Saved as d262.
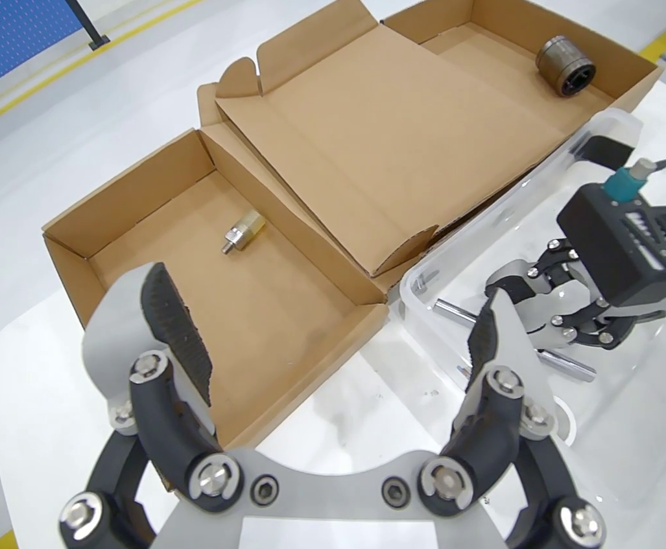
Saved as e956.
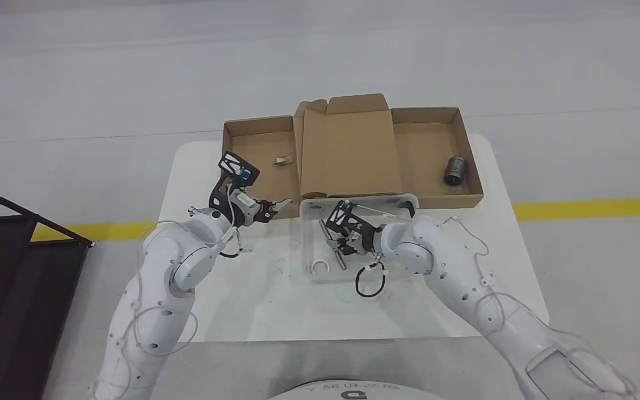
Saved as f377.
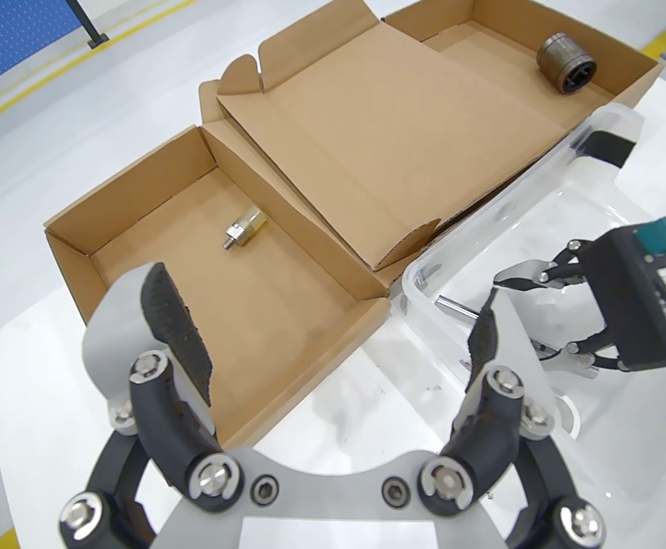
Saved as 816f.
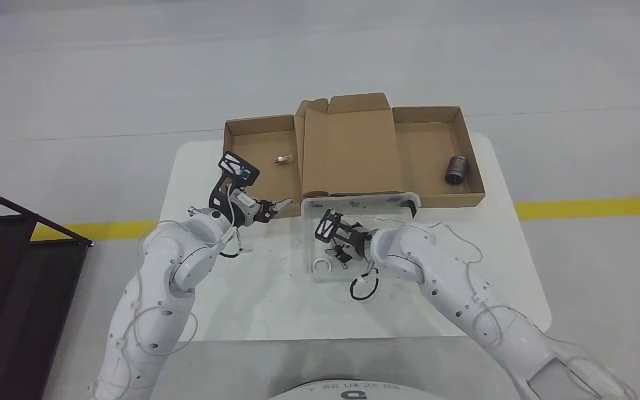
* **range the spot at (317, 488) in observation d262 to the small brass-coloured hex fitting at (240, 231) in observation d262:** 31.9 centimetres
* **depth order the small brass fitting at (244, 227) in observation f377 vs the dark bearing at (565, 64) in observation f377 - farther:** The dark bearing
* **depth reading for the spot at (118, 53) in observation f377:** 187.4 centimetres
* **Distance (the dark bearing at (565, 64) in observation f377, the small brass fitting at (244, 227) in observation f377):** 48.2 centimetres
